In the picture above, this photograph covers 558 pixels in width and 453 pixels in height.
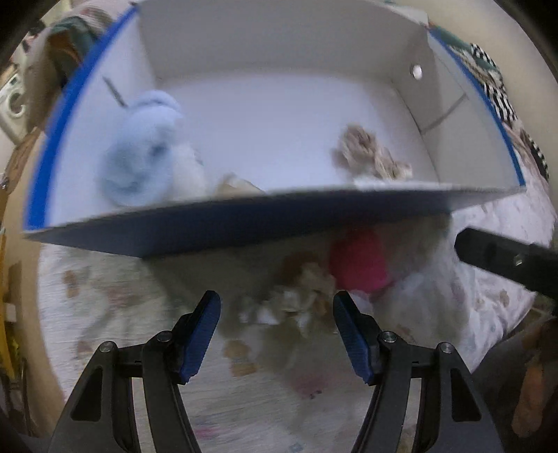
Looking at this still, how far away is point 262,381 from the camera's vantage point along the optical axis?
0.424ft

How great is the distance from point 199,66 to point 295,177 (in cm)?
18.8

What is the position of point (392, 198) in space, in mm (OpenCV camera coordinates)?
(41, -14, 68)

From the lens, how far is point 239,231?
99 millimetres

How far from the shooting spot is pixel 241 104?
0.19 m

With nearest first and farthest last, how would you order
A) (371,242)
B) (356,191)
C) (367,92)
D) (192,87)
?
(356,191) < (371,242) < (192,87) < (367,92)

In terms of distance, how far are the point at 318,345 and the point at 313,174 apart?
14.1 centimetres

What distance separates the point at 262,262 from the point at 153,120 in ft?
0.40

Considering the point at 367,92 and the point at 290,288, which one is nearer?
the point at 290,288

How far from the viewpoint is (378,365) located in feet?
0.20

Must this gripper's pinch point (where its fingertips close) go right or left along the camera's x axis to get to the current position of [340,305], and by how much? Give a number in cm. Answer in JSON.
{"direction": "right", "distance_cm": 3.3}

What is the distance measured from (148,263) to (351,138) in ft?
0.69

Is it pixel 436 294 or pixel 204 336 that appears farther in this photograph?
pixel 436 294

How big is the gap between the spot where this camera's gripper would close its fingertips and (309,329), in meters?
0.04

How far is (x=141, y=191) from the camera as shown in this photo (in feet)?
0.38

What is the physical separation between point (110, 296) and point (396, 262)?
0.25 m

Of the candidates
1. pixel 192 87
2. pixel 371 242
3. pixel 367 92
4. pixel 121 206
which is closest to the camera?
pixel 121 206

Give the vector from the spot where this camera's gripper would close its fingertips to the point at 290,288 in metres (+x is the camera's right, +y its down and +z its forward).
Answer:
(0.010, -0.001, 0.010)

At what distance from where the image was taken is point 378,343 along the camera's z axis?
70mm

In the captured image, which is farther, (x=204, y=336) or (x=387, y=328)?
(x=387, y=328)

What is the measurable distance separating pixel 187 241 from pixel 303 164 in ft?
0.41

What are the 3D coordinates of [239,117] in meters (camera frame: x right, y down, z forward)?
(-0.036, -0.116, 0.185)

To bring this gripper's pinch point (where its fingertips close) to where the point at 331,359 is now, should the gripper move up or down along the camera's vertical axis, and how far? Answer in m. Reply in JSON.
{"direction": "down", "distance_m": 0.057}

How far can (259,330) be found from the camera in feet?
0.47

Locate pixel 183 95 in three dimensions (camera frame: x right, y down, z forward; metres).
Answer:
(-0.104, -0.157, 0.184)

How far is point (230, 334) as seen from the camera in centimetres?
14.0

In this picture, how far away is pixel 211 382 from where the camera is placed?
12.5cm
